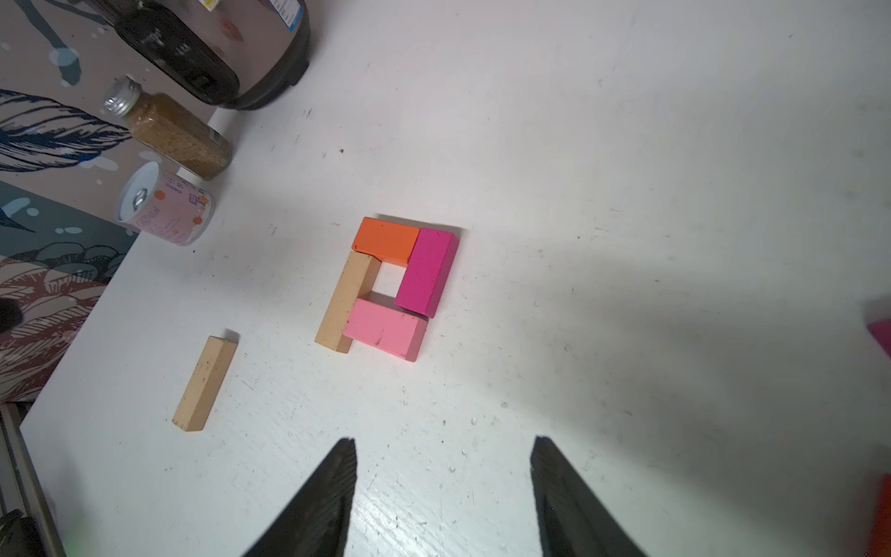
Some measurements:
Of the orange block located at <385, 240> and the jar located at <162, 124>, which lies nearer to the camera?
The orange block
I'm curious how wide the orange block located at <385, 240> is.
30 mm
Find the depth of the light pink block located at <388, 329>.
225 mm
